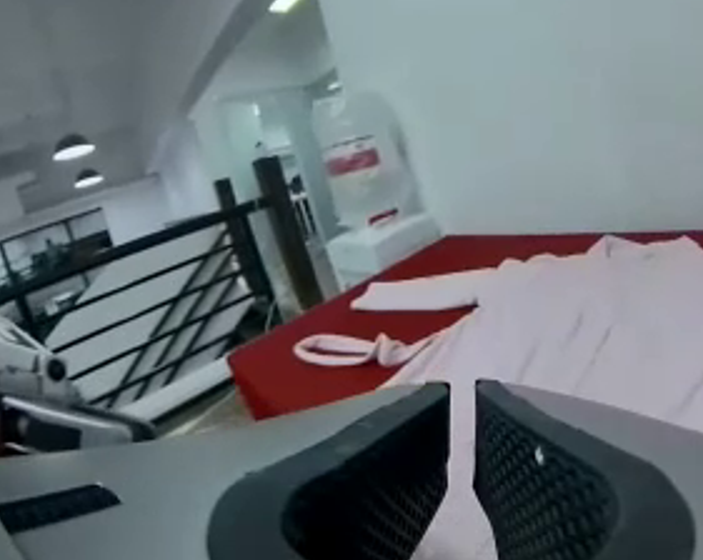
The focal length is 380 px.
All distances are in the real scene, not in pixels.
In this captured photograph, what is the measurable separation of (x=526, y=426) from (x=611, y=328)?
50.5 cm

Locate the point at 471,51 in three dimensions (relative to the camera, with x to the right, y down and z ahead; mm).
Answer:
(313, -635, 883)

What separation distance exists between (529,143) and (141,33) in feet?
16.002

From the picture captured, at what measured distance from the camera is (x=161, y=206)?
221.96 inches

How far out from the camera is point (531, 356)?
0.506 metres

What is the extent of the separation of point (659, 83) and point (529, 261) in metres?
0.496

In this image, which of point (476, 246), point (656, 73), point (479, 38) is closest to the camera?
point (656, 73)

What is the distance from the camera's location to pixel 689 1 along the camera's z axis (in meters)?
0.410

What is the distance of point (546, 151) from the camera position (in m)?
0.838

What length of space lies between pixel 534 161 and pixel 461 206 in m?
0.318

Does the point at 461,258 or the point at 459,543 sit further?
the point at 461,258

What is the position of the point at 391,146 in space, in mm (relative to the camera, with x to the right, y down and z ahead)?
(122, -440, 1192)

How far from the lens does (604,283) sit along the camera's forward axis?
581 mm

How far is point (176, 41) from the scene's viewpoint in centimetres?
291.1

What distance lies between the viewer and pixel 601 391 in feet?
1.268

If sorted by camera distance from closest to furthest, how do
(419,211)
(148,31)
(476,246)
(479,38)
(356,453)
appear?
(356,453) → (479,38) → (476,246) → (419,211) → (148,31)

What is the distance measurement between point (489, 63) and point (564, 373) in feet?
2.725

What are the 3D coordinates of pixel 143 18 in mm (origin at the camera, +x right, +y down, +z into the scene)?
(-2531, -2758, 3567)

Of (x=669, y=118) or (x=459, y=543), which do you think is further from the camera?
(x=669, y=118)

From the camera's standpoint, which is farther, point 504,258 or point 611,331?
point 504,258

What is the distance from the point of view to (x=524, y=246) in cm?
91.8

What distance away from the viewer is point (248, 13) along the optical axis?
1.928m

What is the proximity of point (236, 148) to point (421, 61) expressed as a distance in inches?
133.76
